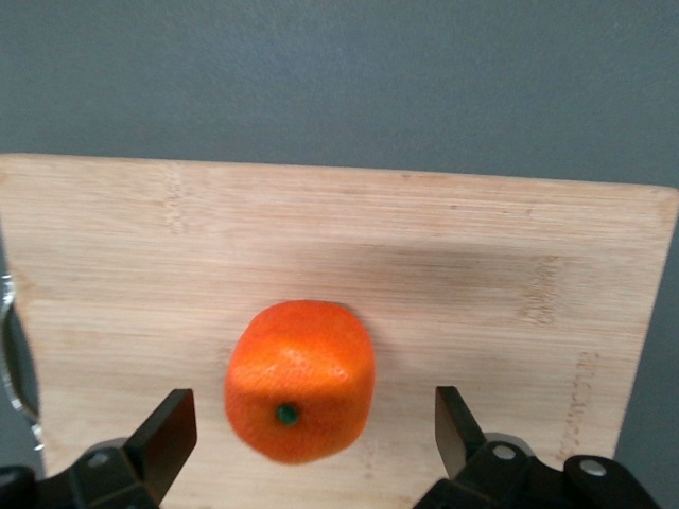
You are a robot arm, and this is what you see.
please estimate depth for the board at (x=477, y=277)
roughly 20.1 cm
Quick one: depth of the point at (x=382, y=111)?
roughly 19.7 cm
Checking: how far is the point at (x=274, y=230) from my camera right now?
roughly 20.1 cm
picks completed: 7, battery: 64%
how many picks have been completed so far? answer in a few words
7 picks
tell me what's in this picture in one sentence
a robot gripper's two black fingers are over a light wooden board with an orange fruit on it, all on a grey-blue surface.
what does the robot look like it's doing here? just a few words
reaching to pick something up
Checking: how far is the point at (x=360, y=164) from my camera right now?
roughly 20.4 cm
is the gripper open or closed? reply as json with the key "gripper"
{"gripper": "open"}
